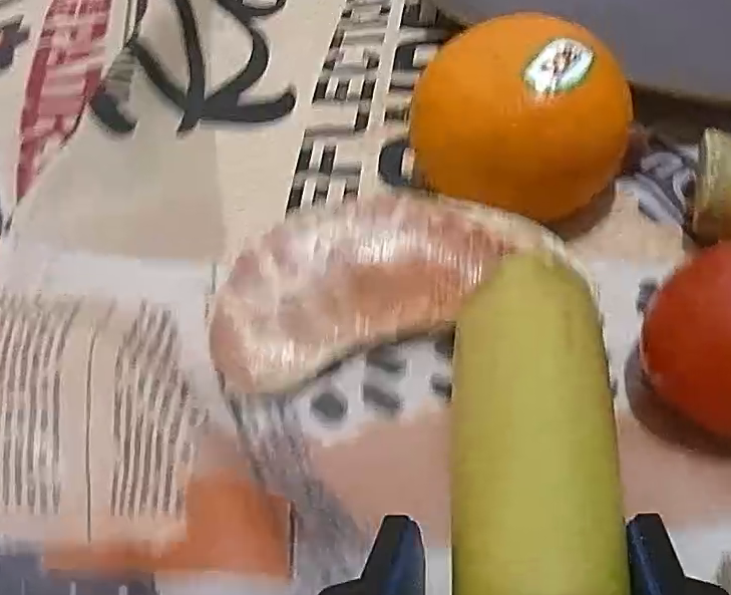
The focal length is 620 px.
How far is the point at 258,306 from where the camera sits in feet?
0.533

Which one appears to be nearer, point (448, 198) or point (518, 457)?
point (518, 457)

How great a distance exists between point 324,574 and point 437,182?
11.1 cm

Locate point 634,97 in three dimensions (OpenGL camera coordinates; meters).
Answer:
(0.101, 0.082, -0.218)

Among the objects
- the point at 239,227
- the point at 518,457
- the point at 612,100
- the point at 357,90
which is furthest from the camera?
the point at 357,90

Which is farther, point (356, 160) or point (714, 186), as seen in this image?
point (356, 160)

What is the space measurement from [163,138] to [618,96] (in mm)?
162

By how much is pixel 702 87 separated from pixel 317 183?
0.504ft

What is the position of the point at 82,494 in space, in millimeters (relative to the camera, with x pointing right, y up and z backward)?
(-76, -47, -143)

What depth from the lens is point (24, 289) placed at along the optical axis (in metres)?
0.172

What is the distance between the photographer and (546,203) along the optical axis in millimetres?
167

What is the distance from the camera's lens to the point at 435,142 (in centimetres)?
16.9

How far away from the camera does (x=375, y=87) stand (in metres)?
0.232

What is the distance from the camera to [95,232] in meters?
0.194

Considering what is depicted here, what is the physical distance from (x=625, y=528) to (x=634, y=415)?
0.046 metres

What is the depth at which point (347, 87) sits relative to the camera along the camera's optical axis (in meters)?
0.233

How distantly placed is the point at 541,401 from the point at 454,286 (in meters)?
0.054

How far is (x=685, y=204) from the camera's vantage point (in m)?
0.184

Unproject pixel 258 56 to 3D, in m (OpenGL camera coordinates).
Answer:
(-0.051, 0.105, -0.255)

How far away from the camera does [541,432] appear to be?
10.9cm

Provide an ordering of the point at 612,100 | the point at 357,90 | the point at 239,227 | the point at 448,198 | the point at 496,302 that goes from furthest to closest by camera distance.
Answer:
the point at 357,90 > the point at 239,227 > the point at 448,198 > the point at 612,100 > the point at 496,302

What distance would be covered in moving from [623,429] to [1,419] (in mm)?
167

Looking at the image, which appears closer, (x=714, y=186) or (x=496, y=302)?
(x=496, y=302)
